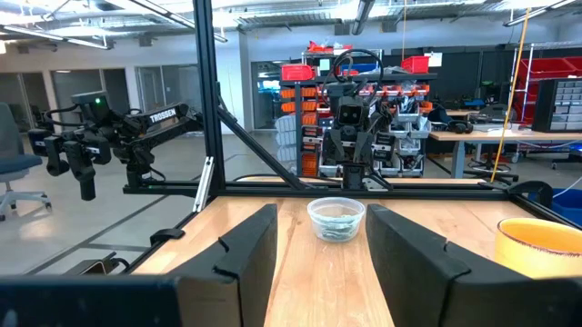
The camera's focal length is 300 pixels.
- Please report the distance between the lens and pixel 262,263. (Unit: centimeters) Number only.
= 7.8
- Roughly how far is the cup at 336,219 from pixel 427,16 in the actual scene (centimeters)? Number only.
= 535.6
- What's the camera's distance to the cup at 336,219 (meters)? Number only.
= 0.496
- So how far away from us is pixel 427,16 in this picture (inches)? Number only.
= 186.3
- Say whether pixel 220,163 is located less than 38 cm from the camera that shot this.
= no
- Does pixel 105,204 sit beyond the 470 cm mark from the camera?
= no
